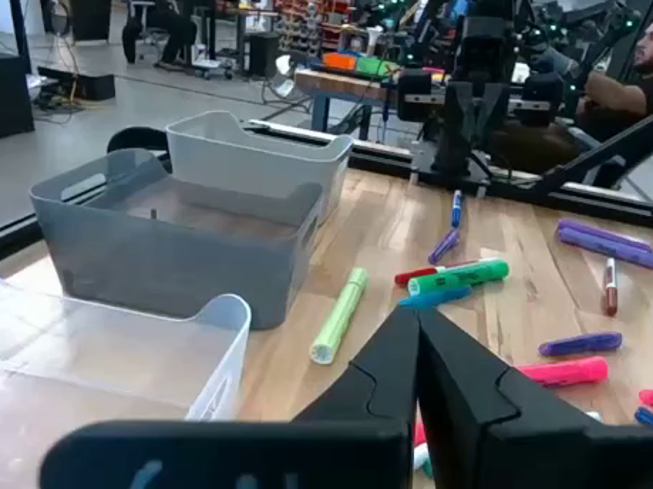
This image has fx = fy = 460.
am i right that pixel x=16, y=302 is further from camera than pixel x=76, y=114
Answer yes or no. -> no
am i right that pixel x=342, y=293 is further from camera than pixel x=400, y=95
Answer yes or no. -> no
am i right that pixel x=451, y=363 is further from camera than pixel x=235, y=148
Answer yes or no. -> no
